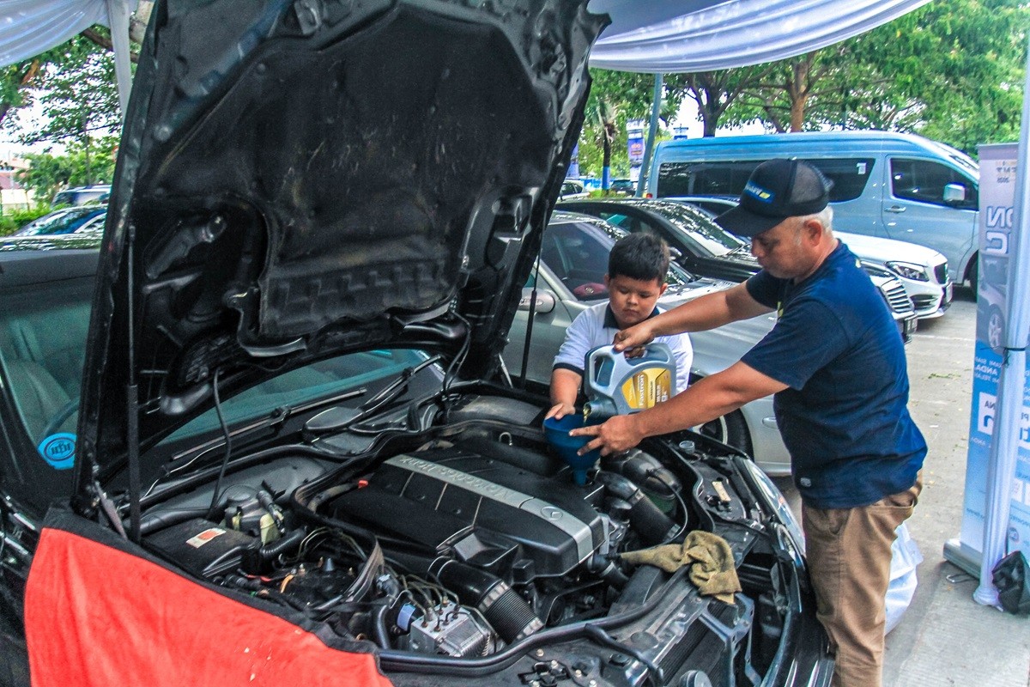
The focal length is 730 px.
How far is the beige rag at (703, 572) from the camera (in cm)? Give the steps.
Edges: (620, 554), (734, 603)
Physical size ≈ 31.5 cm
Apparent size = sqrt((734 - 620)^2 + (603 - 554)^2) = 124 px
Depth = focal length * physical size / apparent size = 730 * 31.5 / 124 = 185.4 cm
